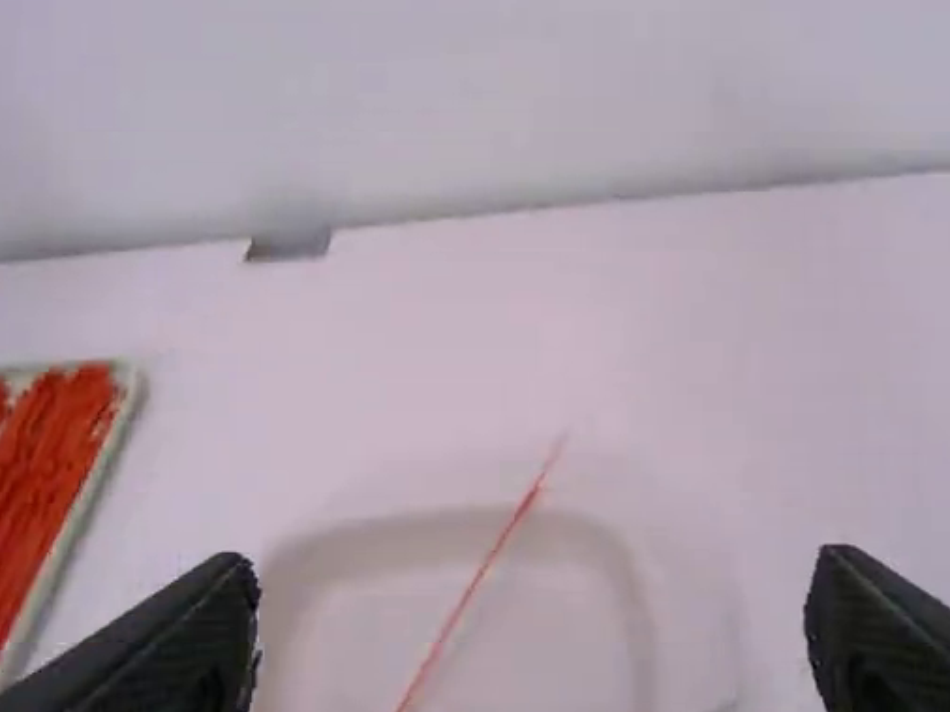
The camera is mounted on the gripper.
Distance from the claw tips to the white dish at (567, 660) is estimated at 256 mm.
